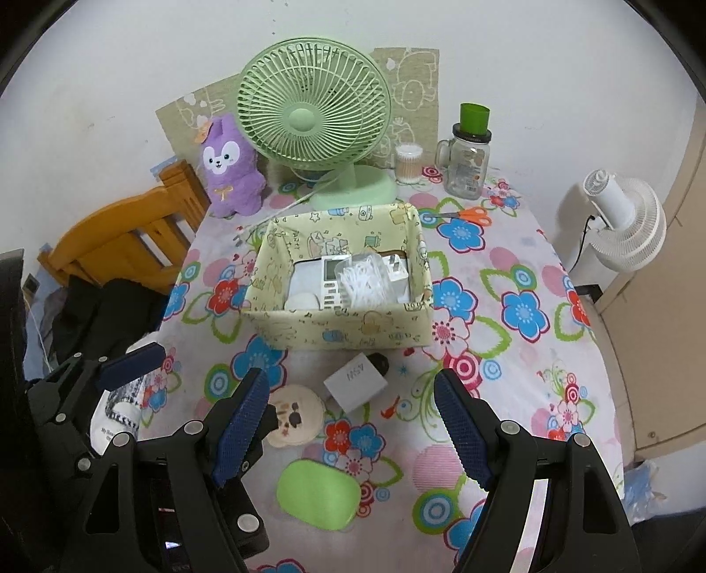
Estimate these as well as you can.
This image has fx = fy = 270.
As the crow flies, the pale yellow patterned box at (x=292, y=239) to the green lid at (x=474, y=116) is 36.1 cm.
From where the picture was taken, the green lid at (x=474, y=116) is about 33.6 cm away.
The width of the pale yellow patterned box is 19.7 cm.
